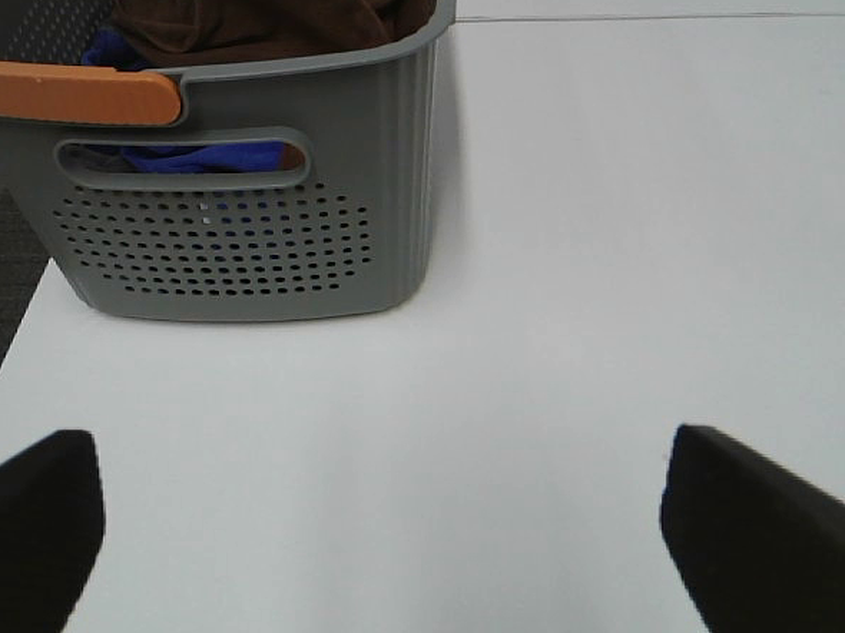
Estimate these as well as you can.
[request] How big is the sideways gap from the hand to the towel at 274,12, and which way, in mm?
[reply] Left by 70 millimeters.
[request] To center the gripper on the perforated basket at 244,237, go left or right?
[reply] Left.
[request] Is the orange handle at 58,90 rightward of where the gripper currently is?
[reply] No.
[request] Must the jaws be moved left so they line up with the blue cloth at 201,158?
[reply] Yes.
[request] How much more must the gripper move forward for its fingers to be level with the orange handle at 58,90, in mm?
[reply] 217 millimeters.
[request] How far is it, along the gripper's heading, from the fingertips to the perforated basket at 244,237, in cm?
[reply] 27.1 centimeters.
